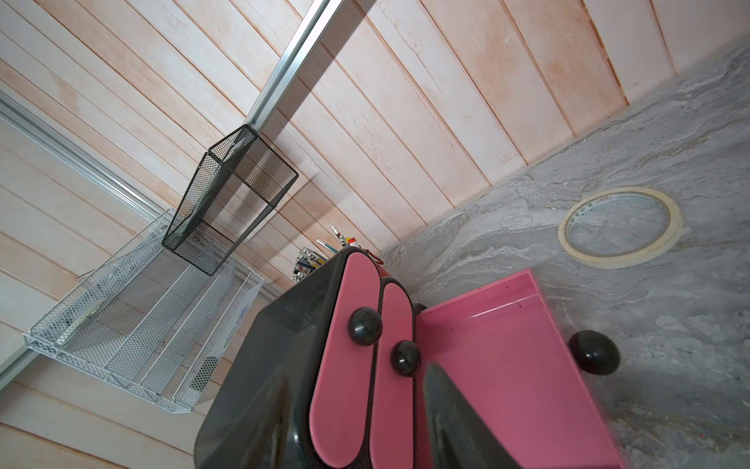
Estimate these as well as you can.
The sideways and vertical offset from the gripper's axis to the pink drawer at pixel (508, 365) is 14.9 cm right and 14.4 cm down.
